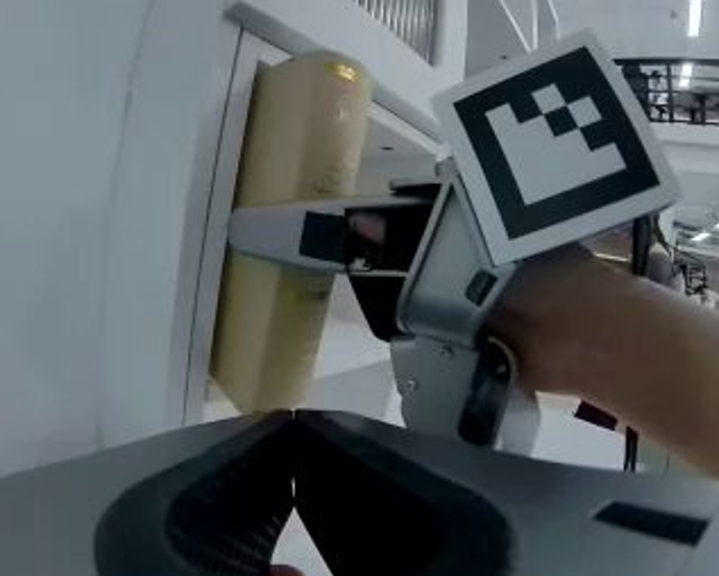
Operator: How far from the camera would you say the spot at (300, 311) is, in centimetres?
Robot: 19.5 centimetres
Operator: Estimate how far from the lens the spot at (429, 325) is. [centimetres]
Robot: 12.5 centimetres
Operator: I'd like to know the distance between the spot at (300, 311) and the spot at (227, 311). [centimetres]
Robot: 5.2 centimetres
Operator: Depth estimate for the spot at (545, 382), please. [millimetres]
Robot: 137 millimetres
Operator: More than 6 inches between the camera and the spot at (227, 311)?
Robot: yes
